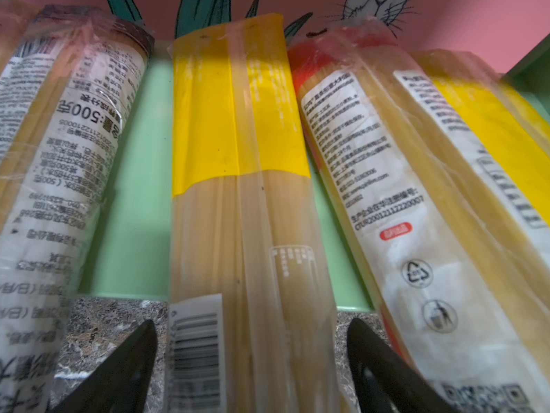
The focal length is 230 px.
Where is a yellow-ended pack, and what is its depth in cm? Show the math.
Location: (240, 213)
Opposite edges: (172, 213), (317, 213)
Size in pixels = 317 - 172 = 145 px
Physical size: about 6.8 cm
Depth = focal length * physical size / size in pixels = 230 * 6.8 / 145 = 10.8 cm
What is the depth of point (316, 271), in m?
0.091
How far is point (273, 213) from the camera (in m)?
0.100
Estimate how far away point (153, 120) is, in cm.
16.1
